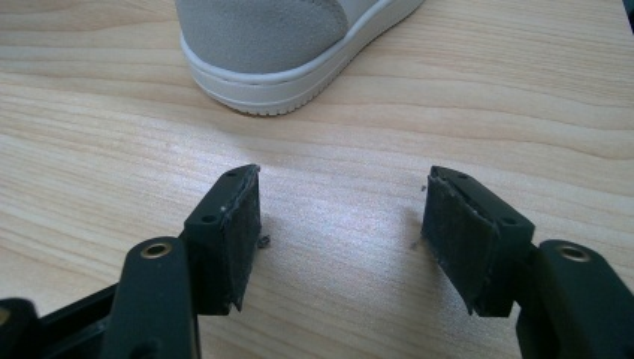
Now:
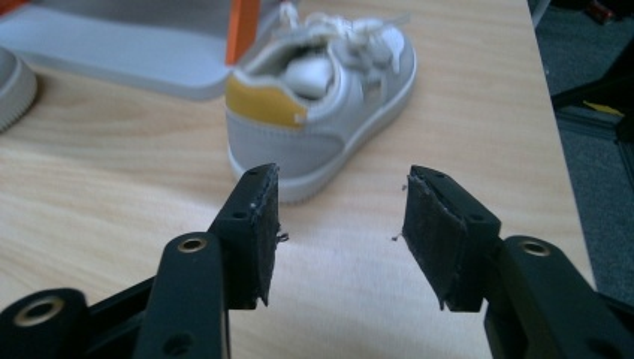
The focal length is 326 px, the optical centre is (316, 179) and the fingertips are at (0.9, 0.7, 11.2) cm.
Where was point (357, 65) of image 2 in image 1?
out of view
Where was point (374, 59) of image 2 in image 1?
out of view
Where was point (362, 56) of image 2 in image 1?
out of view
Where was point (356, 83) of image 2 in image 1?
out of view
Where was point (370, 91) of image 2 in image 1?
out of view
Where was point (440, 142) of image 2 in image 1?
[473, 43]
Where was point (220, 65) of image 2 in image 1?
out of view
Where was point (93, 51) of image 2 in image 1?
out of view
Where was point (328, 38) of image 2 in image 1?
out of view
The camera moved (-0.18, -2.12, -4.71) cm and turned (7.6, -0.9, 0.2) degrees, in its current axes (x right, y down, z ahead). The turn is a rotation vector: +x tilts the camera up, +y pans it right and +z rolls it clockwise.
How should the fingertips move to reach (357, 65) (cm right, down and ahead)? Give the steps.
Same point in image 1: out of view, so can't triangulate
Depth: about 16.8 cm
Right of the camera = (x - centre x) * depth / focal length = (357 - 316) * 16.8 / 326 = 2.1 cm
Down from the camera = (y - centre y) * depth / focal length = (65 - 179) * 16.8 / 326 = -5.9 cm
Offset = (right, down, depth) - fingertips = (2.1, -5.9, 16.8) - (0.9, 0.7, 11.2) = (1.2, -6.6, 5.6) cm
Between the fingers? no
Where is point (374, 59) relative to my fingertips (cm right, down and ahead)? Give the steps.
Same point in image 1: out of view, so can't triangulate
Depth: about 17.6 cm
Right of the camera = (x - centre x) * depth / focal length = (374 - 316) * 17.6 / 326 = 3.1 cm
Down from the camera = (y - centre y) * depth / focal length = (59 - 179) * 17.6 / 326 = -6.5 cm
Offset = (right, down, depth) - fingertips = (3.1, -6.5, 17.6) - (0.9, 0.7, 11.2) = (2.2, -7.2, 6.4) cm
Between the fingers? no
